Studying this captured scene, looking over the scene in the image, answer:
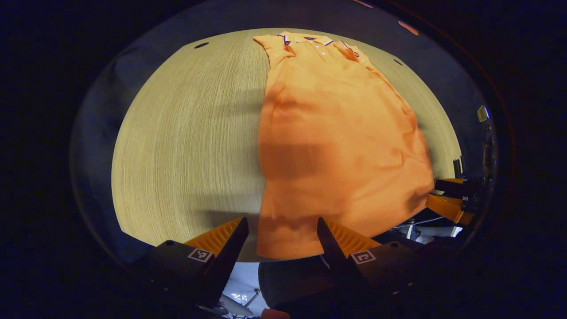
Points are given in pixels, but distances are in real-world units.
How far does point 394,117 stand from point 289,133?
0.624 ft

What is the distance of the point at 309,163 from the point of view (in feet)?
0.501

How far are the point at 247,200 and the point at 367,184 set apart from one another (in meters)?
0.142

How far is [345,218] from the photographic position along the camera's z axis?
14.0 centimetres

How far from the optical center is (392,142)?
165 millimetres

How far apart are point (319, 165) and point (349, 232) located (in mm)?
86

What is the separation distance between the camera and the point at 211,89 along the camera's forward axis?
179 millimetres

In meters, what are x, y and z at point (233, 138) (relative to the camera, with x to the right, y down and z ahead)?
(-0.060, -0.033, 0.161)

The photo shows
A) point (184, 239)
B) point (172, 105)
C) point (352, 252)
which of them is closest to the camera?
point (352, 252)

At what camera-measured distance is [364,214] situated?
141 millimetres

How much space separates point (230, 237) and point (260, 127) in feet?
0.441

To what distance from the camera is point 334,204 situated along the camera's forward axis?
0.469ft

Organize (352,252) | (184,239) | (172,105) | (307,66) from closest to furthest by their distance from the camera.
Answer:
(352,252) → (184,239) → (172,105) → (307,66)

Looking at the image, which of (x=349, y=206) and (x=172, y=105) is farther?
(x=172, y=105)

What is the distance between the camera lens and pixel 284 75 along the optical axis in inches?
7.28

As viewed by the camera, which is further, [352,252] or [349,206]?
[349,206]

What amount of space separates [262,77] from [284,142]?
5.64 inches

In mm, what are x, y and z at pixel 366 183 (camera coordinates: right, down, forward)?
(101, 29, 150)

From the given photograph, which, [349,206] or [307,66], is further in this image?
[307,66]

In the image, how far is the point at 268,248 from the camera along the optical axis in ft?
0.430

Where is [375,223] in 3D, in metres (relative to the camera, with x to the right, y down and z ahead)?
(0.118, 0.089, 0.138)

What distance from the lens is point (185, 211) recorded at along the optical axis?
13.4 cm

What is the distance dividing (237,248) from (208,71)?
1.068 ft
